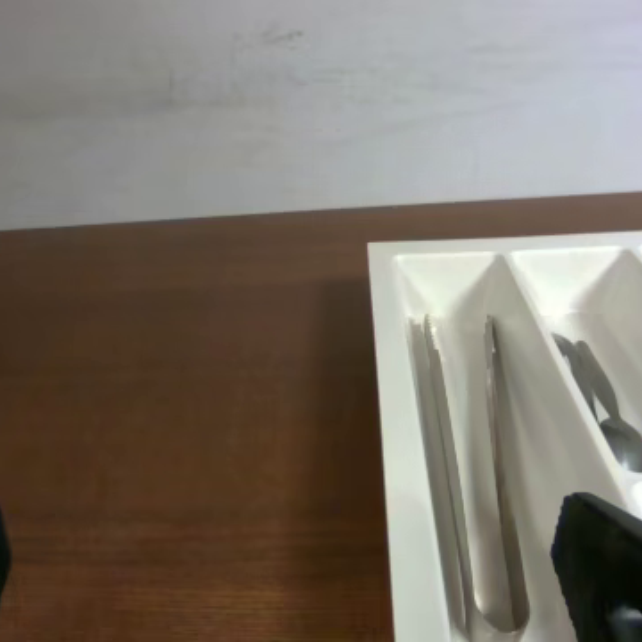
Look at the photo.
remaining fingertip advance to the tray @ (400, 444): 13.5 cm
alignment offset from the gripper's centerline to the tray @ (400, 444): 5.1 cm to the right, 8.9 cm down
